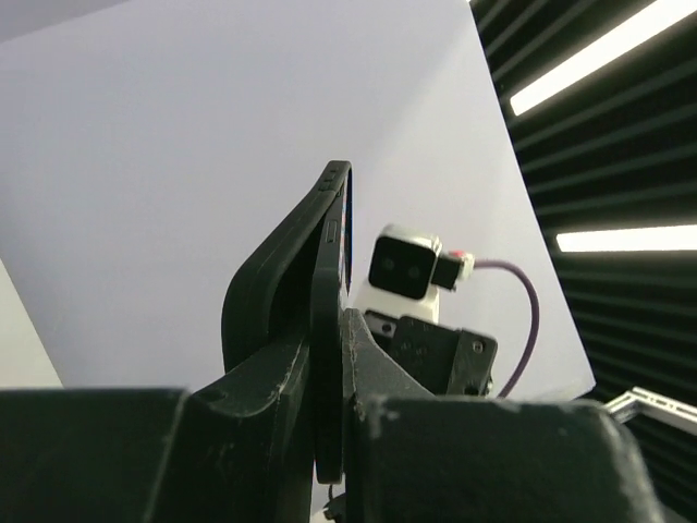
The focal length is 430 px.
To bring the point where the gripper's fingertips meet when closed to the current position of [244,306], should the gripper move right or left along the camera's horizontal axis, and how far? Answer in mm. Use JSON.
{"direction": "left", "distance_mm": 21}

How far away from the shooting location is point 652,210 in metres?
2.15

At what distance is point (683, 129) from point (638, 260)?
0.78 meters

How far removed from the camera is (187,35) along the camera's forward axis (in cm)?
73.7

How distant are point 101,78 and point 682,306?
2.70 meters

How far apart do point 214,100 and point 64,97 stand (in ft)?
0.79

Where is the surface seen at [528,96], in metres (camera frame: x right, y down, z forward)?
(1.069, -0.995, 2.489)

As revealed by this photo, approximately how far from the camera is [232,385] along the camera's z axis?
8.1 cm

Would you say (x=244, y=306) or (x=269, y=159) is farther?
(x=269, y=159)

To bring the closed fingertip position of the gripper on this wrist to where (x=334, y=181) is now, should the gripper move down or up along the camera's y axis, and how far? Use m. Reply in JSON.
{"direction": "up", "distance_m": 0.051}

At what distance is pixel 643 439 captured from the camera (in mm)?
2770

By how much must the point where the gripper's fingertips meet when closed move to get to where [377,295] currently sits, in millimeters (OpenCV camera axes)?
(27, 4, 155)

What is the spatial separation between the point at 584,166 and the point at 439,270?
2.55 metres

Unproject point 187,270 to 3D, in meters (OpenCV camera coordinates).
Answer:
(-0.277, 0.008, 0.749)

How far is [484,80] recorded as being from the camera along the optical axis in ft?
2.82

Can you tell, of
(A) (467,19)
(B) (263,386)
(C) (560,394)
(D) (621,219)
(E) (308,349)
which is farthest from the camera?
(D) (621,219)

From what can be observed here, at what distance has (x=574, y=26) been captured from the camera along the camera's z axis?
208.4 centimetres

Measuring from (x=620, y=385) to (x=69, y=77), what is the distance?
11.058 ft

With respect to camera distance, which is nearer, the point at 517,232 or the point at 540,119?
the point at 517,232

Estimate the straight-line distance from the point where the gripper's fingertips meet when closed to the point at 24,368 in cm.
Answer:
63.6

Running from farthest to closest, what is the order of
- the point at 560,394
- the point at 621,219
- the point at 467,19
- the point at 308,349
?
the point at 621,219 > the point at 560,394 > the point at 467,19 > the point at 308,349

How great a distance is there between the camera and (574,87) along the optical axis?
221.5cm

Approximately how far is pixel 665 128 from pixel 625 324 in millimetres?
1234

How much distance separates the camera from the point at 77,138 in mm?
708

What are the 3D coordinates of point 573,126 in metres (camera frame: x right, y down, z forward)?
(1.251, -0.767, 2.336)

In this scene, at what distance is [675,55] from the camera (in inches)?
68.36

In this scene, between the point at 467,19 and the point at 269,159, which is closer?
the point at 269,159
